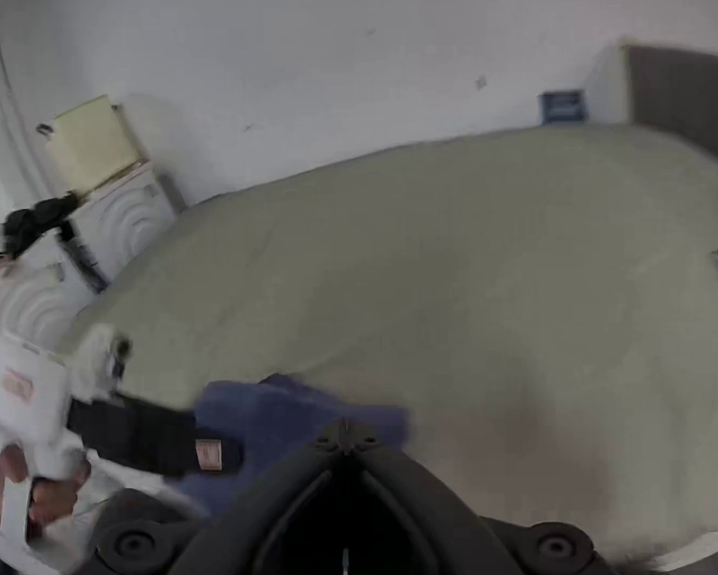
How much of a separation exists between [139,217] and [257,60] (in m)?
0.88

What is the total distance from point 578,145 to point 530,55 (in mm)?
518

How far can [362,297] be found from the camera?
0.41 m

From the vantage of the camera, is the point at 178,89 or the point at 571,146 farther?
the point at 178,89

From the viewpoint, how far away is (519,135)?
27.89 inches

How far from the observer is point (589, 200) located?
1.265ft

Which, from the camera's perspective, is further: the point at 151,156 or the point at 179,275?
the point at 151,156

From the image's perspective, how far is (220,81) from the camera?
43.60 inches

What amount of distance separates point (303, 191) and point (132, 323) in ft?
2.07

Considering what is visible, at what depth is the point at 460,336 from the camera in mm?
307

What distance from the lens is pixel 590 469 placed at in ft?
0.53

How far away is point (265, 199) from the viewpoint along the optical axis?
100.3 cm

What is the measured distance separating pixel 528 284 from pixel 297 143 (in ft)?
4.01

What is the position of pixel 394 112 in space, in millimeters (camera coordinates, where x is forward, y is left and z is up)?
(1052, -141, 673)

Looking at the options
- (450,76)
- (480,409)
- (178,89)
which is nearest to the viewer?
(480,409)

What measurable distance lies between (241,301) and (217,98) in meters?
1.22

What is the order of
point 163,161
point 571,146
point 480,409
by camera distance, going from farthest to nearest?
point 163,161, point 571,146, point 480,409

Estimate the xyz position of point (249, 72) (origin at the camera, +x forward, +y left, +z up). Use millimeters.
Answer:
(1058, 469, 934)

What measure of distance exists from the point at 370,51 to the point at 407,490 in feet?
4.09

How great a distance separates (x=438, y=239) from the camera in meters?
0.45

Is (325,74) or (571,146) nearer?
(571,146)

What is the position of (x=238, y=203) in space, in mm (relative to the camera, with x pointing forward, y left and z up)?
(1130, 480, 334)

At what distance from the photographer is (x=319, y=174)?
101.8 cm
